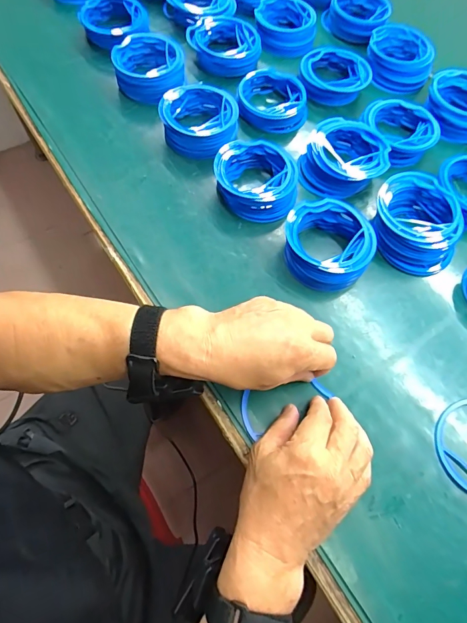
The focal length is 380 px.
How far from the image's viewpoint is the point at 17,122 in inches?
52.36

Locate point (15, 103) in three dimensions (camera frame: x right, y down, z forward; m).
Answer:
(-0.301, -0.288, 0.526)

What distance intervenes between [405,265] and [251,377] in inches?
10.17

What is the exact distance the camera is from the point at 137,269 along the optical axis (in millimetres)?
435

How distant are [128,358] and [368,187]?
0.38 metres

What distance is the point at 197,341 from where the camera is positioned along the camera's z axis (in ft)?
1.02

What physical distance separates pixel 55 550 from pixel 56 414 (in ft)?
0.91

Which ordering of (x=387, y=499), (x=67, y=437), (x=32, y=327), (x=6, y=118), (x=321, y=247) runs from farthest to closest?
(x=6, y=118), (x=67, y=437), (x=321, y=247), (x=387, y=499), (x=32, y=327)

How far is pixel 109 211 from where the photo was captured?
464 mm

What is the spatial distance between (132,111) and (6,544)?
527mm

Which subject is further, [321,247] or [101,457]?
[101,457]

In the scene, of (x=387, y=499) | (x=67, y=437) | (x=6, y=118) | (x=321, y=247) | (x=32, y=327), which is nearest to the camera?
(x=32, y=327)

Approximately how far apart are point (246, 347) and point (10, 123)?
146.1cm

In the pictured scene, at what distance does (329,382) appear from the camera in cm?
38.9

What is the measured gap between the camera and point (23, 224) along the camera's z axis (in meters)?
1.29

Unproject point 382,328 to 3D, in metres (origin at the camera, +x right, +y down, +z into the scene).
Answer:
(0.166, 0.019, 0.423)

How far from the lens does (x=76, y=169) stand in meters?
0.49

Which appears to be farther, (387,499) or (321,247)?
(321,247)

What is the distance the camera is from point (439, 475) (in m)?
0.36

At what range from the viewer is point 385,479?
35.6 cm

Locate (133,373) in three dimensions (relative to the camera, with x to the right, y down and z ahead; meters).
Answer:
(-0.083, 0.052, 0.316)

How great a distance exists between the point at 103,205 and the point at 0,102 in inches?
44.97

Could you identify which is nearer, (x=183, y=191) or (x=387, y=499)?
(x=387, y=499)
